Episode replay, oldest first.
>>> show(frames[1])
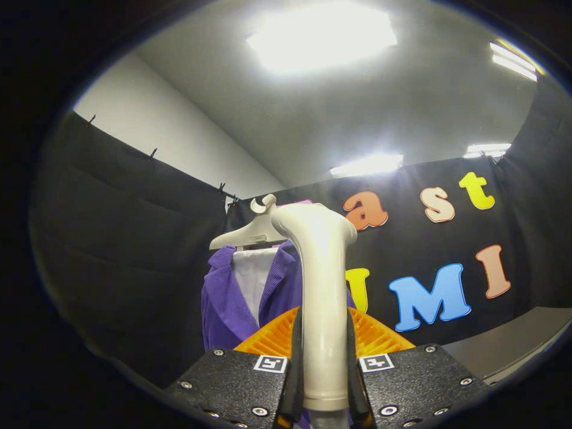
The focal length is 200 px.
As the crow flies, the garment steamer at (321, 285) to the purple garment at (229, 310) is 29.8 centimetres.
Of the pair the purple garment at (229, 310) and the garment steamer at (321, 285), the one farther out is the purple garment.
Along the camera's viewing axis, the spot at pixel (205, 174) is 193.3 centimetres out.
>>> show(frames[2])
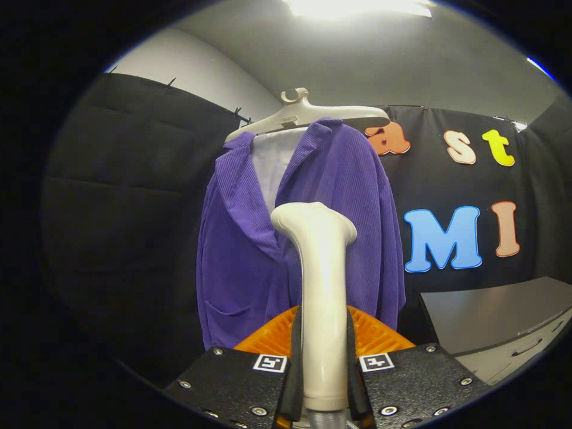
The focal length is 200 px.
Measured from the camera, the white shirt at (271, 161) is 33.5 centimetres away.
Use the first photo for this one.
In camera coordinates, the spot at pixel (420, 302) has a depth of 59.5 centimetres.
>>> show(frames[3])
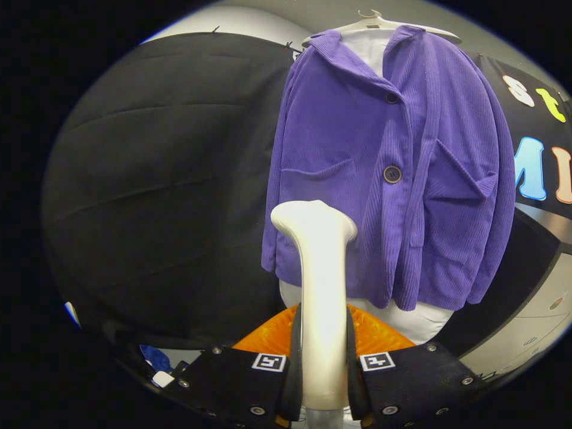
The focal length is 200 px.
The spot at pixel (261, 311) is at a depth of 101.6 centimetres.
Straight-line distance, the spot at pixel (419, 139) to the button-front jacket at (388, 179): 6.9 centimetres.
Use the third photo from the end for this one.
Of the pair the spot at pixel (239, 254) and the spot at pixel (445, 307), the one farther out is the spot at pixel (445, 307).
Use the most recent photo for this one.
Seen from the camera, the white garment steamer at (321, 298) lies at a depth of 11.5 centimetres.
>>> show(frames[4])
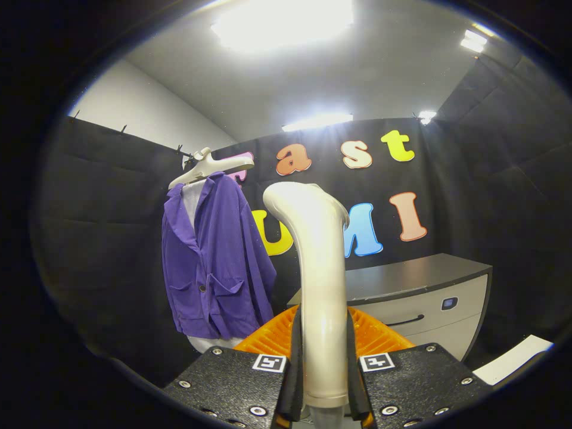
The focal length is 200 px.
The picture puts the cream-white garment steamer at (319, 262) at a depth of 13.0 centimetres.
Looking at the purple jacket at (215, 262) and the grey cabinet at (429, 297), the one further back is the purple jacket.
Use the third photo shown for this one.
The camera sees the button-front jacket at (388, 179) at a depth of 20.6 centimetres.
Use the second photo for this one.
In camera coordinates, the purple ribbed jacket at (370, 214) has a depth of 24.4 centimetres.
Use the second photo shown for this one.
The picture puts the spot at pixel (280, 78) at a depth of 208.4 centimetres.
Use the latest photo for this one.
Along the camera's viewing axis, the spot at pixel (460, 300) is 27.5 centimetres out.
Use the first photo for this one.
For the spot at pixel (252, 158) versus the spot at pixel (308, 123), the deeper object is the spot at pixel (252, 158).
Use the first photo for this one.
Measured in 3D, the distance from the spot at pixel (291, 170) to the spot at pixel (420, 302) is 305.3 centimetres.
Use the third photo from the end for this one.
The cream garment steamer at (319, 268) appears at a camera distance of 13.2 centimetres.
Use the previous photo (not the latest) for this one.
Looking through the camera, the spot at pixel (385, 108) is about 19.1 centimetres away.
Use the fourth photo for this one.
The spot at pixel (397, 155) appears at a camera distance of 97.7 centimetres.
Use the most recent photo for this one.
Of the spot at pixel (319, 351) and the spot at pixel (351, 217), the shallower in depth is the spot at pixel (319, 351).
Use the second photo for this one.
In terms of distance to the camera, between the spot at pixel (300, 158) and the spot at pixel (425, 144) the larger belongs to the spot at pixel (425, 144).
